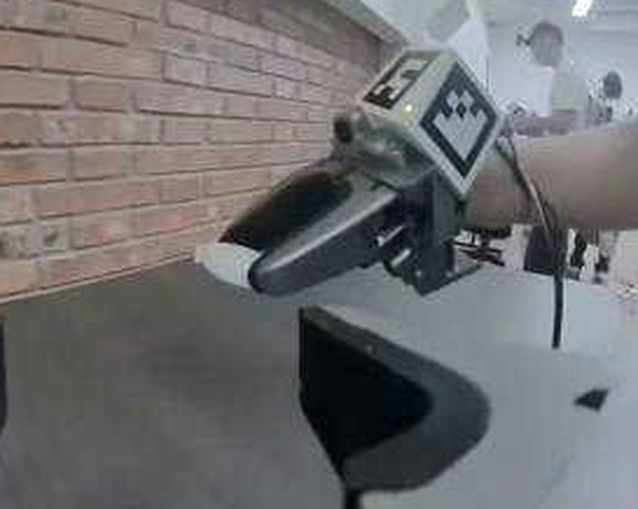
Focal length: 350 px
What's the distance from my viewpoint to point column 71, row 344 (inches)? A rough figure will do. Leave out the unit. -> 15
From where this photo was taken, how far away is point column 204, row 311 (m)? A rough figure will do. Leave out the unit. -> 0.54
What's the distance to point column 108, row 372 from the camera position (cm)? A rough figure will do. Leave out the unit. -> 36
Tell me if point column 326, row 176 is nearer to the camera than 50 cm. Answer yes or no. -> Yes.
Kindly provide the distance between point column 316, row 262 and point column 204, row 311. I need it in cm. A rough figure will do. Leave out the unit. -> 37
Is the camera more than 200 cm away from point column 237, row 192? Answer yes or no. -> No.
